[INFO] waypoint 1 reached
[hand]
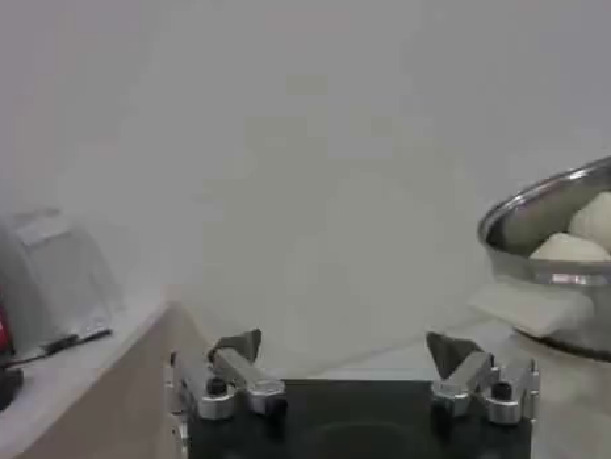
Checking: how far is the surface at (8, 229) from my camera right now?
73.5 centimetres, roughly.
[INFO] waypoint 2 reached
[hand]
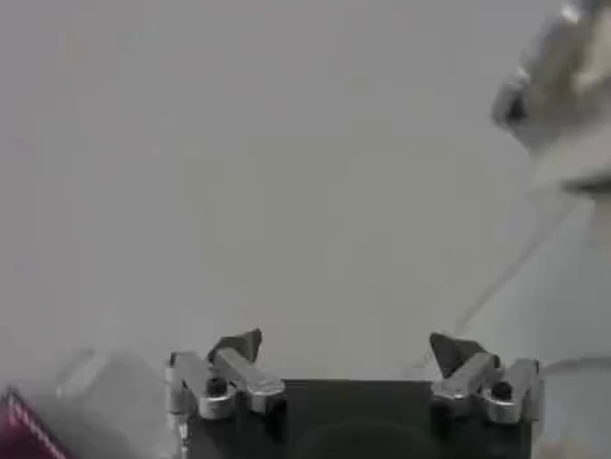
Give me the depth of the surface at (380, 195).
Close to 61.5 centimetres.
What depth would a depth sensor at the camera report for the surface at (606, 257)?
Depth: 47.2 centimetres.
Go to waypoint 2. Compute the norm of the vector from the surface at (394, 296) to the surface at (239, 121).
33.7 centimetres or so.
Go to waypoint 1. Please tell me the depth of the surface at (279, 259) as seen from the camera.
Close to 70.2 centimetres.
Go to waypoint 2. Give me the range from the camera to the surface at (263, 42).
59.1 centimetres.
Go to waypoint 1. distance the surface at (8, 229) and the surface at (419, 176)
Around 67.4 centimetres, point to point.
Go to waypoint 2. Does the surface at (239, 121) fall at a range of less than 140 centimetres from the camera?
Yep
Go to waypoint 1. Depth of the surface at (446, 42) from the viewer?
Its depth is about 60.1 centimetres.
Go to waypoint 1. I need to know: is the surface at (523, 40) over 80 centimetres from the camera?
Nope
